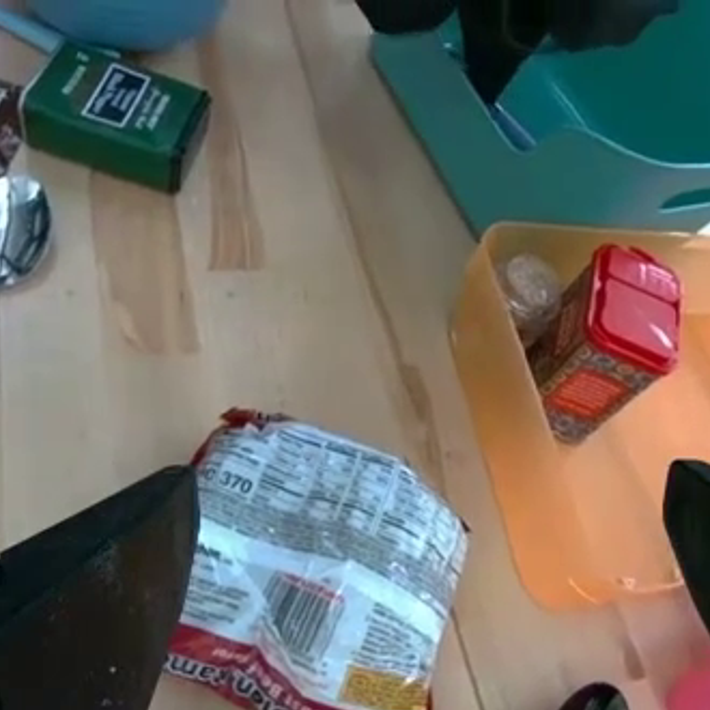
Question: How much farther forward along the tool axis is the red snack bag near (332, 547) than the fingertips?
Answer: Approximately 5.2 in.

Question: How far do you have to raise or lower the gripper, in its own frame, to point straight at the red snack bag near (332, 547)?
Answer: You'd move 3.8 in down.

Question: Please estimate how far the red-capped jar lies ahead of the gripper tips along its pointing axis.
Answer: The red-capped jar: 8.1 in.

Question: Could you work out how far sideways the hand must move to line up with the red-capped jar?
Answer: 3.5 in to the right.

